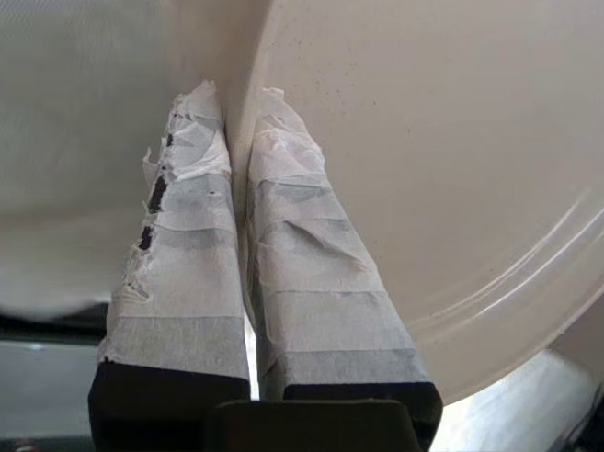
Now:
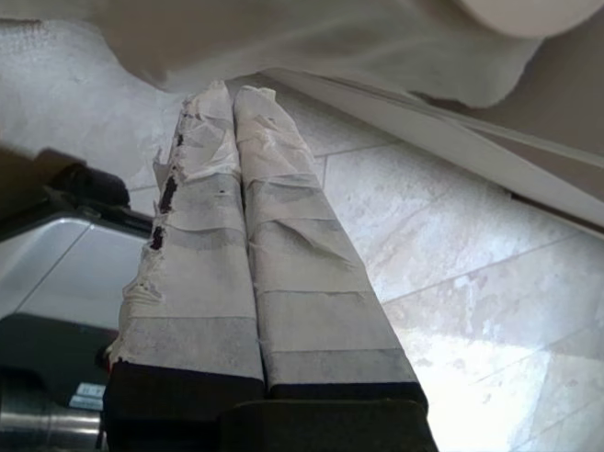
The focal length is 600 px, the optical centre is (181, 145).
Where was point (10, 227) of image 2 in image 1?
out of view
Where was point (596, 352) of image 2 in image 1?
hidden
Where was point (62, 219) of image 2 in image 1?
out of view
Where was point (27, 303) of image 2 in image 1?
out of view
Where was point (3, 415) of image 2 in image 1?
out of view
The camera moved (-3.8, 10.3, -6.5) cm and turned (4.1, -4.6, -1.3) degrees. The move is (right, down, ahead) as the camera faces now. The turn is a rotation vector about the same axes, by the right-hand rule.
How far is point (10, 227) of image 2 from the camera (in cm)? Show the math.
Match in image 1: out of view, so can't triangulate
Depth by eye ~ 47.7 cm
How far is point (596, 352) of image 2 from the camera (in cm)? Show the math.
Match in image 1: hidden, so can't triangulate
Depth by eye ~ 176.0 cm
